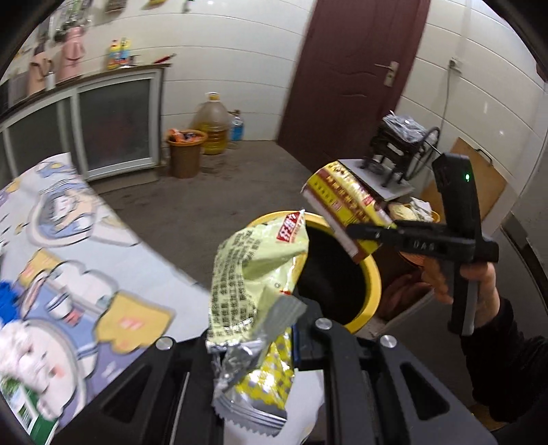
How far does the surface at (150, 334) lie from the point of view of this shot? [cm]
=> 16.2 centimeters
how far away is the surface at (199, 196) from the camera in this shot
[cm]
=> 116.5 centimeters
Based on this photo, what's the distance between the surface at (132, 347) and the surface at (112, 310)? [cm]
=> 5.0 centimeters
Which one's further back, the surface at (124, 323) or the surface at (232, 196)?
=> The surface at (232, 196)
